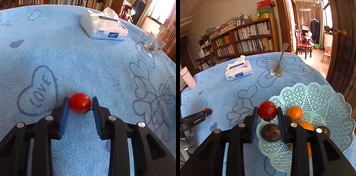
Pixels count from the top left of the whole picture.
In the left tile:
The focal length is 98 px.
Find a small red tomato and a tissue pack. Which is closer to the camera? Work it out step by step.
Small red tomato: pixel (80, 103), depth ≈ 10.9 cm
Tissue pack: pixel (104, 25), depth ≈ 21.9 cm
Comparison: 10.9 < 21.9
Closer: small red tomato
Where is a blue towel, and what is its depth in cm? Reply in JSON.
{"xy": [65, 52], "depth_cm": 18.2}
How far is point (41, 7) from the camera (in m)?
0.281
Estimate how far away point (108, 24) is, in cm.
22.5
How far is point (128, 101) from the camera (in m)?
0.145
